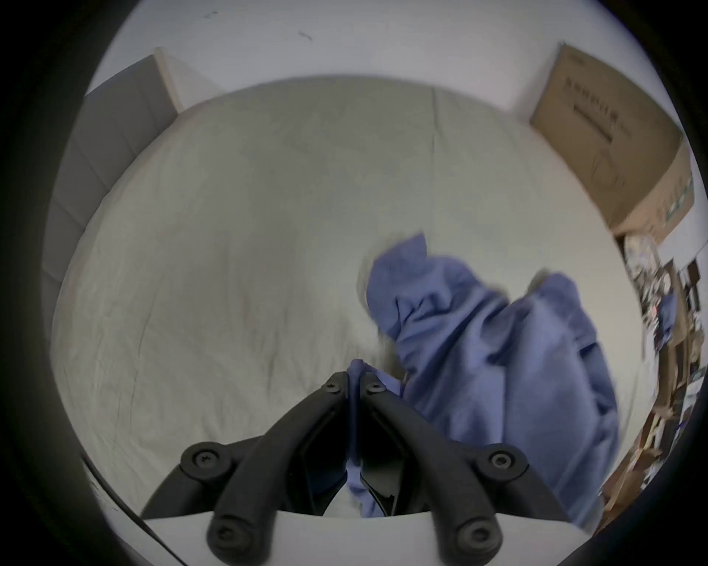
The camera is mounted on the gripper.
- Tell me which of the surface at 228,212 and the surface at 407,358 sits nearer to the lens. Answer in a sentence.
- Between the surface at 228,212 and the surface at 407,358, the lens is nearest to the surface at 407,358.
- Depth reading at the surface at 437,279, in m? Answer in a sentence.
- The camera sees the surface at 437,279 at a depth of 0.160 m.
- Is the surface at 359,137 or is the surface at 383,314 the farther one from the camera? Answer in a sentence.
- Ranking the surface at 359,137 and the surface at 383,314 by depth, the farther comes out as the surface at 359,137.
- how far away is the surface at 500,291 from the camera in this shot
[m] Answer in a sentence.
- The surface at 500,291 has a depth from the camera of 0.176 m.
